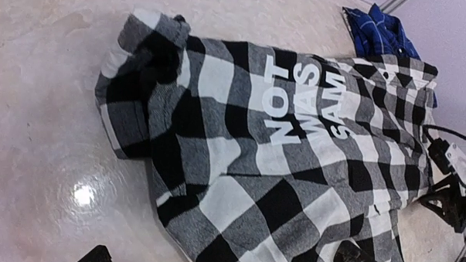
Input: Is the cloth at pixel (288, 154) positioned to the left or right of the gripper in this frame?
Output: Right.
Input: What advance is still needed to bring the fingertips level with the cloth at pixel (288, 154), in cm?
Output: 16.8 cm.
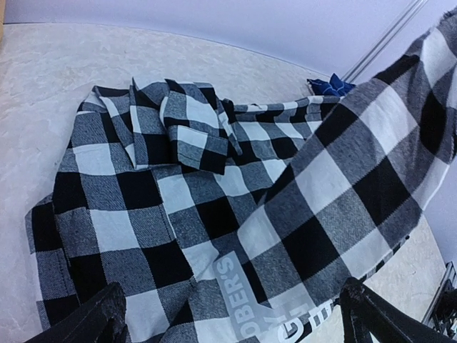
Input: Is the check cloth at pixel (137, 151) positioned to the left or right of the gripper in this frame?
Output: Left.
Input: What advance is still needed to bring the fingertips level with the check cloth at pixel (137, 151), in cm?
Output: 16.8 cm.
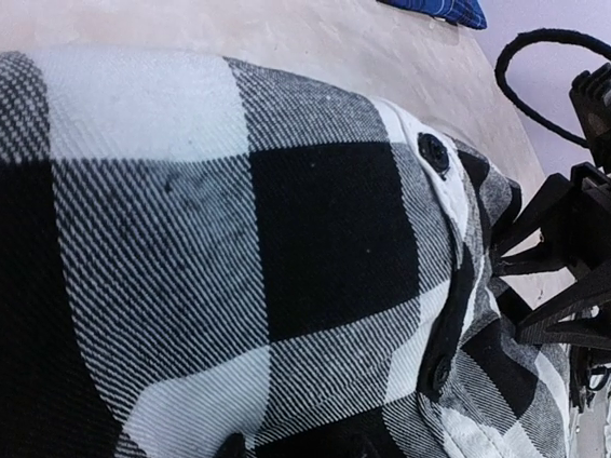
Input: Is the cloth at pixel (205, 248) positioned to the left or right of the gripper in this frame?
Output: Left.
